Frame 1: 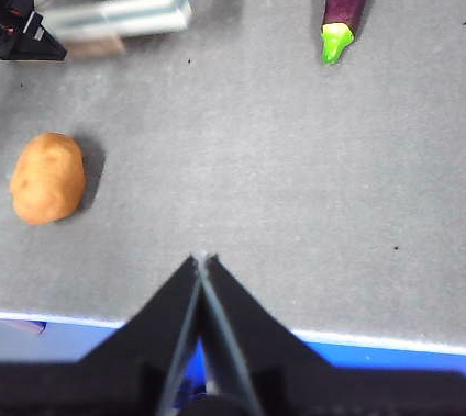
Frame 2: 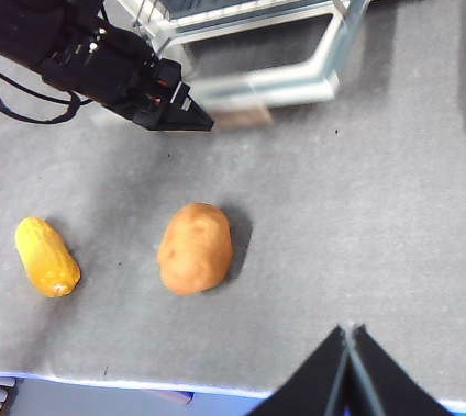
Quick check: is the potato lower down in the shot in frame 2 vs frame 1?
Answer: yes
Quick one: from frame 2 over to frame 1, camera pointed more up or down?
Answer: down
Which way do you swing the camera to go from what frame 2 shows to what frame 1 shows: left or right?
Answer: right
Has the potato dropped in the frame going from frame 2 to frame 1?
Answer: no
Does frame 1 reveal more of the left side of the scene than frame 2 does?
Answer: no
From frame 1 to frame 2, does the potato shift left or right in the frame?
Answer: right
